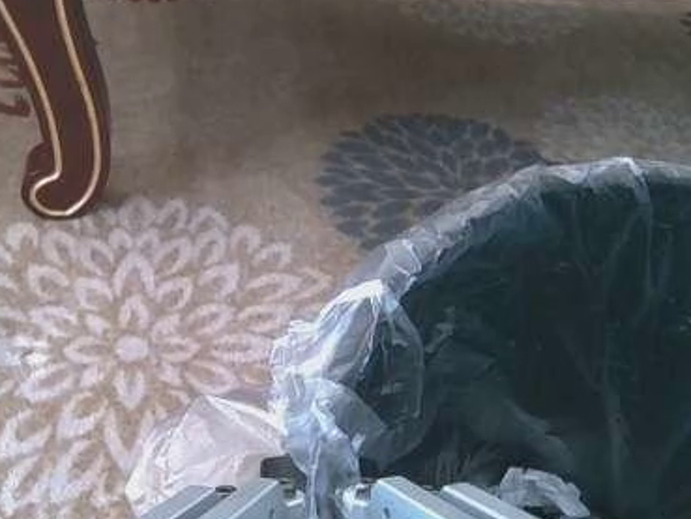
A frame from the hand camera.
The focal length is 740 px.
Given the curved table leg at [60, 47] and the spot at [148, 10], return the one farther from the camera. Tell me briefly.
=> The spot at [148, 10] lies farther out.
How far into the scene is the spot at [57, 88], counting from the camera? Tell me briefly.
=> Depth: 27.3 inches.
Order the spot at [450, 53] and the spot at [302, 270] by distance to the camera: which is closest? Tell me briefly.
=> It looks like the spot at [302, 270] is nearer.
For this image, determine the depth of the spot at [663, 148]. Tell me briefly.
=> The spot at [663, 148] sits about 45.3 inches away.
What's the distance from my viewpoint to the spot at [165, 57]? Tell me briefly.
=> It's roughly 42.5 inches from the lens.
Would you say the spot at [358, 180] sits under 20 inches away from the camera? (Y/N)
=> N
